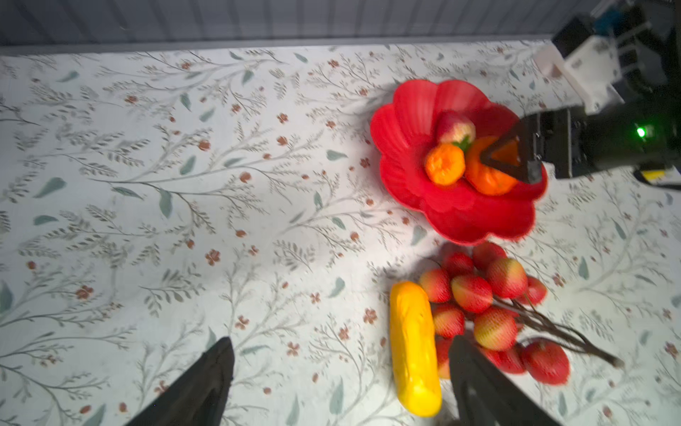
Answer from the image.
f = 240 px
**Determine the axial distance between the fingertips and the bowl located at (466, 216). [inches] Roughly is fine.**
10 inches

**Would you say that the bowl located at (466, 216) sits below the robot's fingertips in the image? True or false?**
false

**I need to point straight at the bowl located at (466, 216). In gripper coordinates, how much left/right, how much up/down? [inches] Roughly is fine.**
right by 7 inches; down by 3 inches

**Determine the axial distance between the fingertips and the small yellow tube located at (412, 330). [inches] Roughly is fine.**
4 inches

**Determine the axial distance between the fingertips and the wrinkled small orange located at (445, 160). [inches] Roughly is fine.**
10 inches

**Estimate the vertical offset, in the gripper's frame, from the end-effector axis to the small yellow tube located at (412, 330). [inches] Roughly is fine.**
down by 5 inches

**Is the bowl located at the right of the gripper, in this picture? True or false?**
true

